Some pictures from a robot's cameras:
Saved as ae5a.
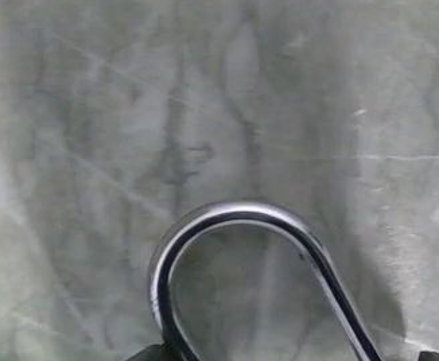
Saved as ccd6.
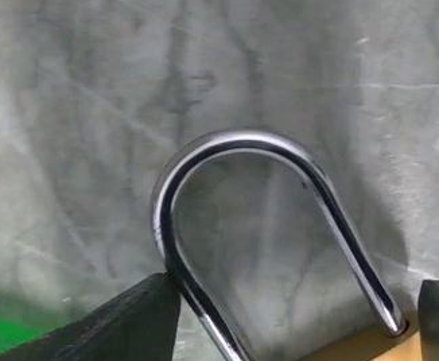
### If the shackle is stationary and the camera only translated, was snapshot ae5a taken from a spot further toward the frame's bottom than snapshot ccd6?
no

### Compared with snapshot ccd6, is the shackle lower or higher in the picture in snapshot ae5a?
lower

